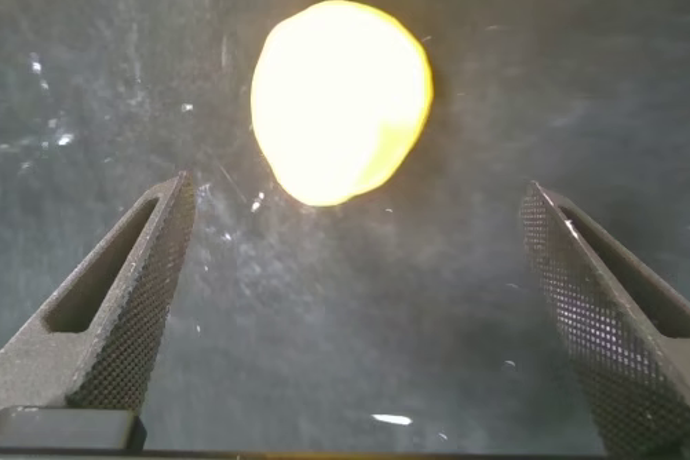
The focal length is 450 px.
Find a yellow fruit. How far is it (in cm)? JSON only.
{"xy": [342, 83], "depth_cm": 15.4}
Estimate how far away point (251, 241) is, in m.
0.23
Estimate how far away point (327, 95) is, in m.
0.15
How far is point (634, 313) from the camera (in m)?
0.08
